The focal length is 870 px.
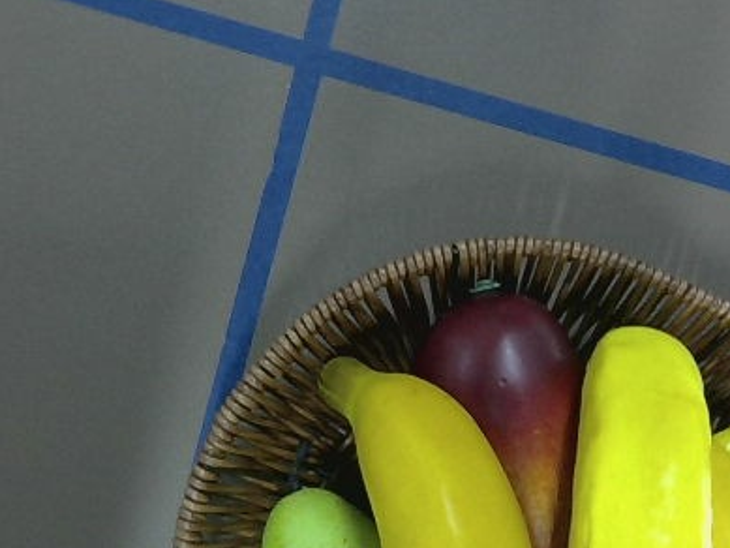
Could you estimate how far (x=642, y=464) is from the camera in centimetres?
22.6

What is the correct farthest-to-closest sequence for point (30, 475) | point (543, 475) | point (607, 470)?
1. point (30, 475)
2. point (543, 475)
3. point (607, 470)

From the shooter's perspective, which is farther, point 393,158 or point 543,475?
point 393,158

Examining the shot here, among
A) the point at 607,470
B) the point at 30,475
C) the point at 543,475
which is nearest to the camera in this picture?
the point at 607,470

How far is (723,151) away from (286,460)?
207mm

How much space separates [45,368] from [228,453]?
8.4 centimetres

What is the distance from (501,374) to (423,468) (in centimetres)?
4.8

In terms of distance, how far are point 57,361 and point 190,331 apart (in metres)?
0.050

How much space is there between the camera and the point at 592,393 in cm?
24.8

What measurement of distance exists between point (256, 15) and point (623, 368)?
0.615ft

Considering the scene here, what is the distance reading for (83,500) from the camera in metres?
0.323

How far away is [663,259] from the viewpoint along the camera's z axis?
1.109ft

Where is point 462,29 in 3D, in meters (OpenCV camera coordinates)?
(0.037, -0.093, 0.334)

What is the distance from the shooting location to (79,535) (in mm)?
322

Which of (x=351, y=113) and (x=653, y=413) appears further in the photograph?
(x=351, y=113)

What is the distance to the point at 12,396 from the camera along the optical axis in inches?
12.66

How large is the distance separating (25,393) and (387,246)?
0.145m

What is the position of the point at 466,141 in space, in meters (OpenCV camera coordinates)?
(0.039, -0.050, 0.333)

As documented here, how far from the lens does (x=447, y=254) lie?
28.9 centimetres

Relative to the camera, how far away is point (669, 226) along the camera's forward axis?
0.338 m

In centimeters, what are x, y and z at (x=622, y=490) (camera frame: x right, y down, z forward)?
(6.8, 5.7, 22.4)

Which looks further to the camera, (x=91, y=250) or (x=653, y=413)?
(x=91, y=250)

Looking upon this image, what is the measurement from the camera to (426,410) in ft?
0.839
